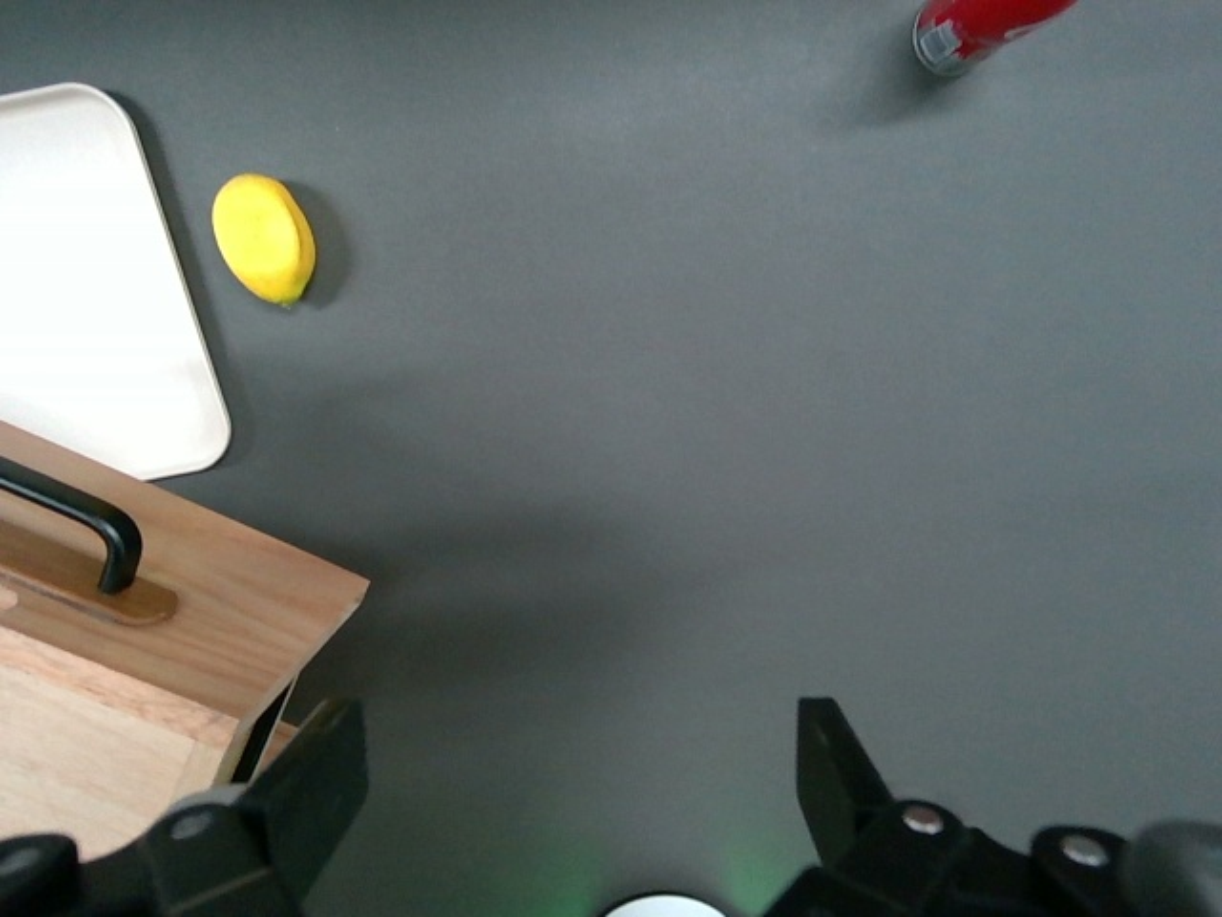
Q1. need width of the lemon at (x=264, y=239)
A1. 5.8 centimetres

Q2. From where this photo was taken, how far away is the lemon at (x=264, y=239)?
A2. 47.6 centimetres

